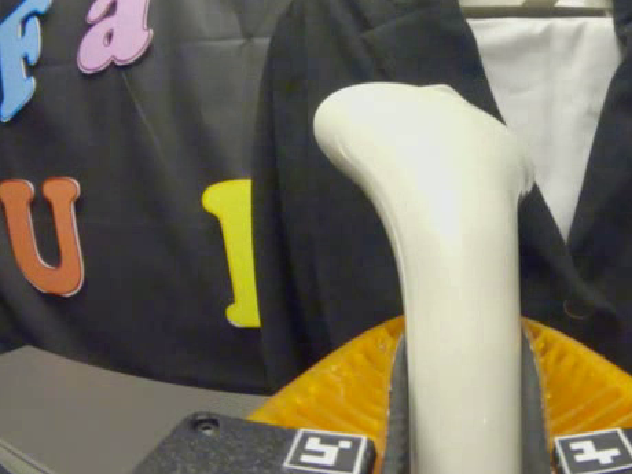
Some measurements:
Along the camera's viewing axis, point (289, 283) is 34.4 centimeters out.
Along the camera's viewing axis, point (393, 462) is 7.7 centimeters out.
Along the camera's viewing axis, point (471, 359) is 10.6 centimeters out.
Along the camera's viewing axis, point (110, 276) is 85.4 centimeters out.
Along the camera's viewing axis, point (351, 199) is 28.1 centimeters out.
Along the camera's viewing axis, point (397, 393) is 10.5 centimeters out.
